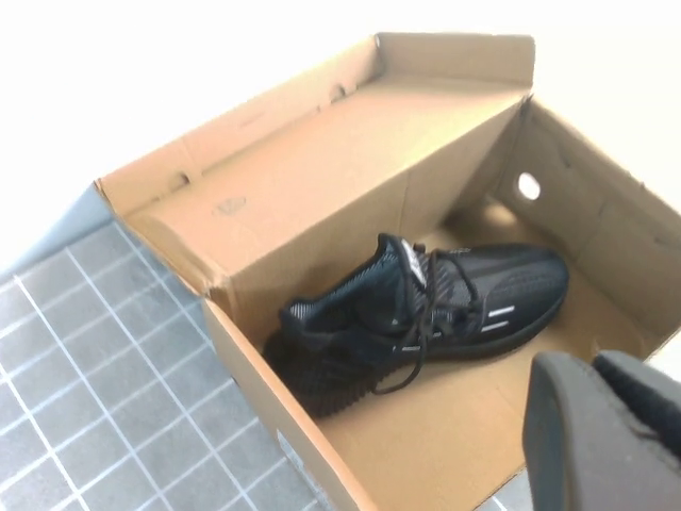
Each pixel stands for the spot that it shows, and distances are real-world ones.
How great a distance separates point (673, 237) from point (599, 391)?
1.475 ft

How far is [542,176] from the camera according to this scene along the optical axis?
56.8cm

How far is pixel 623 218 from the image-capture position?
0.519 m

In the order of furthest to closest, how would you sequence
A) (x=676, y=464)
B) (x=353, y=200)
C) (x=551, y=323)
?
1. (x=551, y=323)
2. (x=353, y=200)
3. (x=676, y=464)

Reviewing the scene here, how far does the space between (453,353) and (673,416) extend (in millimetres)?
447

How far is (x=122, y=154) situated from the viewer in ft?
1.825

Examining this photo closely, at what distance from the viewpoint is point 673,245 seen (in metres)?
0.490

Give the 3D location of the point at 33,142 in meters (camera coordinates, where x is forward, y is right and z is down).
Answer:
(0.491, -0.228, -0.096)

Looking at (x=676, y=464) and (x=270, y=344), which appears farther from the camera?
(x=270, y=344)

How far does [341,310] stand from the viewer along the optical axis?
19.85 inches

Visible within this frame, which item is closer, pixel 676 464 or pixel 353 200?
pixel 676 464

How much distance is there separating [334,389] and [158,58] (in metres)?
0.293

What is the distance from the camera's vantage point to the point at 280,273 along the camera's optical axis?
0.480 metres

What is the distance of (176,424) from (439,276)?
240 mm

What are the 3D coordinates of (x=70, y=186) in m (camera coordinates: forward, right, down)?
(0.549, -0.224, -0.070)

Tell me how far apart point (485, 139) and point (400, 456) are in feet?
0.889

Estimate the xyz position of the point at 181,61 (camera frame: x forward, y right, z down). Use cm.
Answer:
(52.6, -12.6, -16.9)

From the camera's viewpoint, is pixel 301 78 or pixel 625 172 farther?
pixel 301 78

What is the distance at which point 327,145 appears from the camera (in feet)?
1.819

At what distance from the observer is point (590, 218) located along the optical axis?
0.550m

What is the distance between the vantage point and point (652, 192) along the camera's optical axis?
48.2cm

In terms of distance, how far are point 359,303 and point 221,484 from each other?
6.80 inches

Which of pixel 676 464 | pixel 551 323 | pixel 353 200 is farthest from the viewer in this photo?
pixel 551 323
